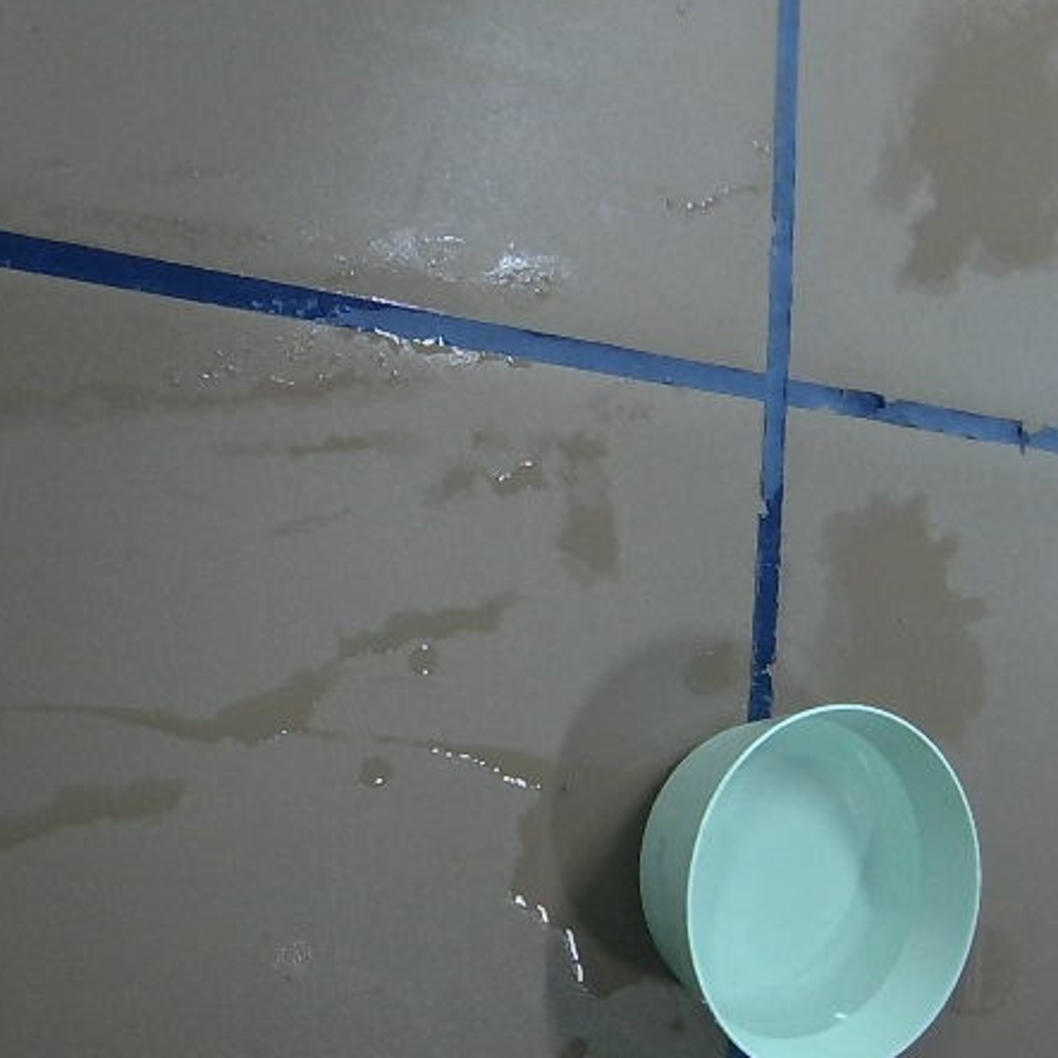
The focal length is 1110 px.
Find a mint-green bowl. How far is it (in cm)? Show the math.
Pixel: (815, 892)
Endpoints: (649, 935), (980, 859)
Size in the image = √((980 - 649)² + (935 - 859)²) = 340 px
Real size ≈ 12.0 cm
Depth = focal length × real size / size in the image = 1110 × 12.0 / 340 = 39.2 cm
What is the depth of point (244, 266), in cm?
33.3
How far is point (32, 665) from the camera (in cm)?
30.8
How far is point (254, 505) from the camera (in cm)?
33.3
